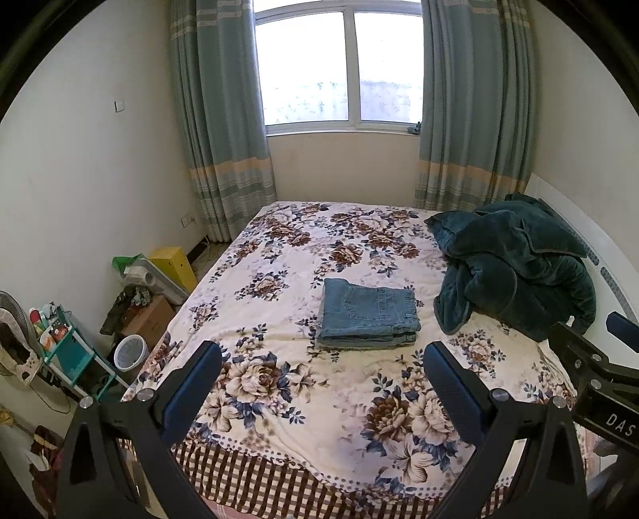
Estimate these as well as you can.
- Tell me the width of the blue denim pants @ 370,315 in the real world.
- approximately 20.9 cm
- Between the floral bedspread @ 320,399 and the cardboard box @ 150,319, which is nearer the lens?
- the floral bedspread
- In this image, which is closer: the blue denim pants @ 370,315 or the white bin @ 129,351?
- the blue denim pants
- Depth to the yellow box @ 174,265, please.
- approximately 152.9 cm
